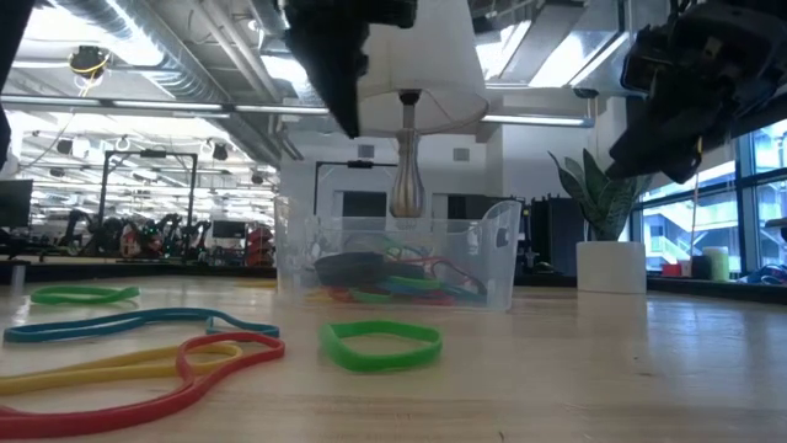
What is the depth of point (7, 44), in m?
0.385
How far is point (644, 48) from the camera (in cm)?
36.7
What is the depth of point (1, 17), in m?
0.375
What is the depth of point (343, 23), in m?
0.289
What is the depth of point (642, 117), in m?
0.335
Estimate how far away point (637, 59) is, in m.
0.377
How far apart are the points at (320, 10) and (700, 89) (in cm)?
29.1
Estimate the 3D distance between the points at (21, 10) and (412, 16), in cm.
38.0
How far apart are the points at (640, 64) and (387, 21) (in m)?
0.241
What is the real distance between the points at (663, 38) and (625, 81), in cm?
6.0
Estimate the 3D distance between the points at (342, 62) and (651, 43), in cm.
27.9
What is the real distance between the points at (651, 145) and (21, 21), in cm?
59.2
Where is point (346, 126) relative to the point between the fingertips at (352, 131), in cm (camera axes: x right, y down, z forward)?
-0.4, -0.1, -1.4
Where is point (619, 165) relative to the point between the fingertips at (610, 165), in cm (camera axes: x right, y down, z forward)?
1.5, -0.2, 1.3
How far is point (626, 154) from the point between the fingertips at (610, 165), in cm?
2.3
